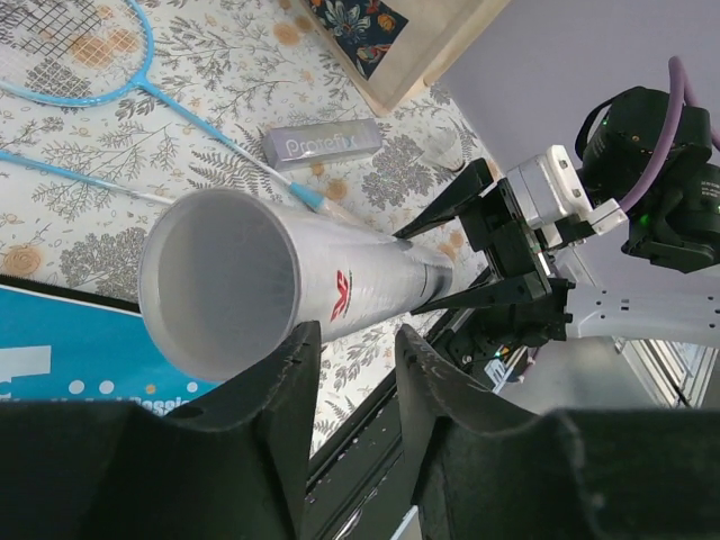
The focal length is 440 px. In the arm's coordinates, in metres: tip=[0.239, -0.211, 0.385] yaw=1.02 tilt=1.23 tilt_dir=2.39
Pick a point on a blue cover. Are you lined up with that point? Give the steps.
Blue cover: at (65, 349)
Spot straight below the gripper: (182, 384)
Gap right in the picture ≈ -0.105 m
Gap up in the picture ≈ 0.027 m
Picture right, in the arm's axes = (cos(yaw), sin(yaw)) = (cos(1.02), sin(1.02)) = (0.523, 0.852)
Picture up, in the arm's axes = (-sin(yaw), cos(yaw)) = (-0.852, 0.523)
Move = gap right × picture right + gap up × picture up = -0.105 × (0.523, 0.852) + 0.027 × (-0.852, 0.523) = (-0.078, -0.075) m
Goal = tip + move = (0.239, -0.211) + (-0.078, -0.075) = (0.161, -0.286) m
Distance to move = √((-0.078)² + (-0.075)²) = 0.108 m
Lined up (within 0.02 m)? 0.108 ≥ 0.02, so no
